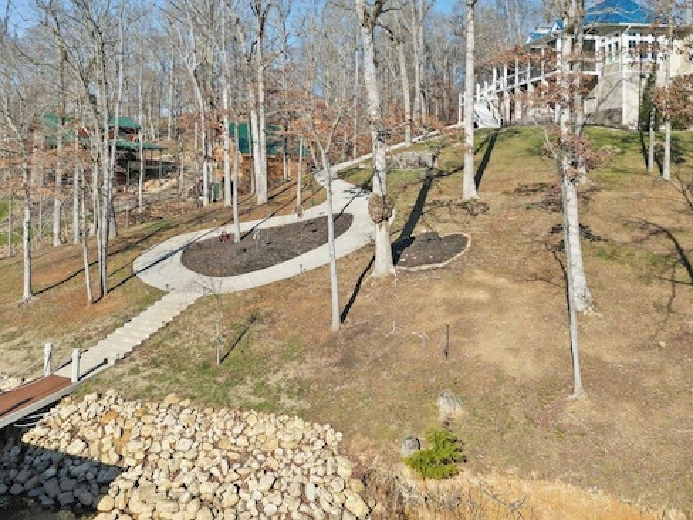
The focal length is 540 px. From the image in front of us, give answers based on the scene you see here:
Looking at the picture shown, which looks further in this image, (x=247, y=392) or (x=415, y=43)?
(x=415, y=43)

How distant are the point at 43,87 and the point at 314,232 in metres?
14.2

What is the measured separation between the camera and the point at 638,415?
10.9 metres

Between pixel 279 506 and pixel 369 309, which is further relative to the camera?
pixel 369 309

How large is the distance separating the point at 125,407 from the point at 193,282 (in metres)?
6.56

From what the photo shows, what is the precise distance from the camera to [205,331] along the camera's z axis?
16.4 meters

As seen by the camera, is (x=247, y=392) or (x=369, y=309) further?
(x=369, y=309)

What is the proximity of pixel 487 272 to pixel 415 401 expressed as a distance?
6145mm

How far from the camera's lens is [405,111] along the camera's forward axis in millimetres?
31370

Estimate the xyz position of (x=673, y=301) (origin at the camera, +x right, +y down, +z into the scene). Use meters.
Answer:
(8.78, 1.12, 14.45)

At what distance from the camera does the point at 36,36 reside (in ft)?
82.8

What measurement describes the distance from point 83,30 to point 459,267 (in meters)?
16.1

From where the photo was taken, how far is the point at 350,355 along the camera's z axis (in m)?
14.1

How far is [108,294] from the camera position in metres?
20.0

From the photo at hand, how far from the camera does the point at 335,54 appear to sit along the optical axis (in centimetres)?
4824

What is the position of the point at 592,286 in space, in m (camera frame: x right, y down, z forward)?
(7.08, 0.75, 15.49)

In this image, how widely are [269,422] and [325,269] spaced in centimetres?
756

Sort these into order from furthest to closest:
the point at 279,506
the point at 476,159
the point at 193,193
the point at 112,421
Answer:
1. the point at 193,193
2. the point at 476,159
3. the point at 112,421
4. the point at 279,506

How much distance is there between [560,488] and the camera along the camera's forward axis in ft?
32.3

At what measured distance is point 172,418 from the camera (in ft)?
42.3

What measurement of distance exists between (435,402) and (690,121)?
27.4 meters

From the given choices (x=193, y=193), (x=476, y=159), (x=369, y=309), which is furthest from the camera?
(x=193, y=193)

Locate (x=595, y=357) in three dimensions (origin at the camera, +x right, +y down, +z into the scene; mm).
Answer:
(5808, 2260, 12614)
